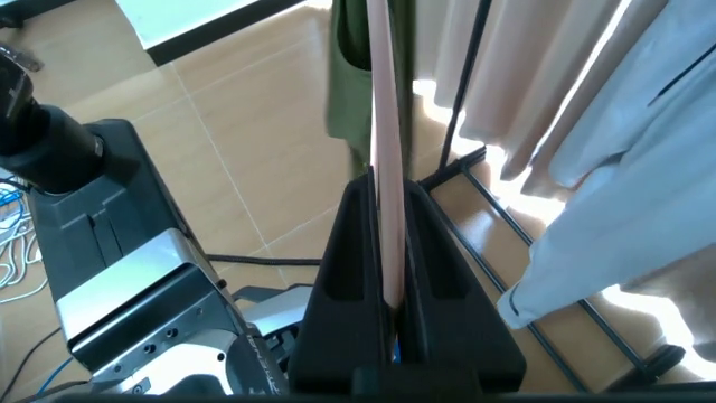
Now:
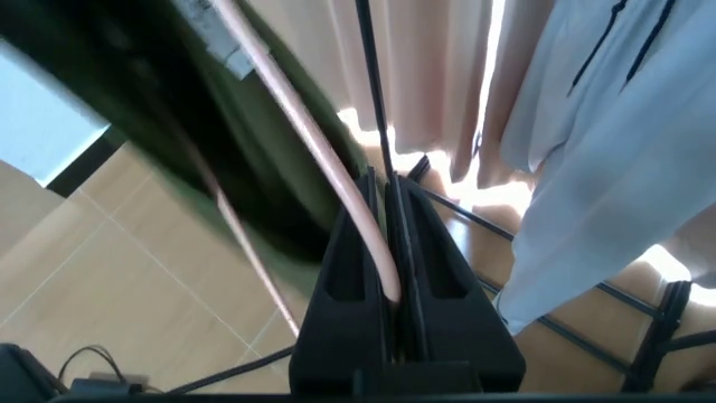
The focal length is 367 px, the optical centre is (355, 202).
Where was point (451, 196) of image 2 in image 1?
[493, 192]
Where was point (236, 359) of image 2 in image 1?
[250, 252]
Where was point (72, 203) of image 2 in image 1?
[160, 73]
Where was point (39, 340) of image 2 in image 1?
hidden
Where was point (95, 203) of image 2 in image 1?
[180, 79]
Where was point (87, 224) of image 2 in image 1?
[168, 94]
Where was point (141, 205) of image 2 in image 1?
[218, 95]
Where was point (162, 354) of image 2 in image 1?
[191, 223]
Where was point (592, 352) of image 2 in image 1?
[563, 372]
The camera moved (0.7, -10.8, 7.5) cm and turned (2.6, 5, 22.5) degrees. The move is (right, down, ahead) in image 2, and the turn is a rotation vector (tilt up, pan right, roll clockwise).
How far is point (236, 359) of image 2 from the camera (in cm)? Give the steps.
Match in image 1: (250, 252)
Lens distortion: small
With the camera's turn undone = (250, 252) rotated by (-2.6, -5, -22.5) degrees = (246, 314)
Parallax in y = 314 - 359 = -45 px
Pixels from centre = 314 - 202 = 112 px
Depth = (focal length × move down - pixels from centre × move ahead) / parallax = (367 × (-10.8) - 112 × 7.5) / (-45) = (-3963.6 - 840) / (-45) = -4803.6 / (-45) = 106.7 cm
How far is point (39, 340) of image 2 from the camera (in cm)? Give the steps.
Match in image 1: hidden, so can't triangulate
Depth by eye ≈ 122.0 cm
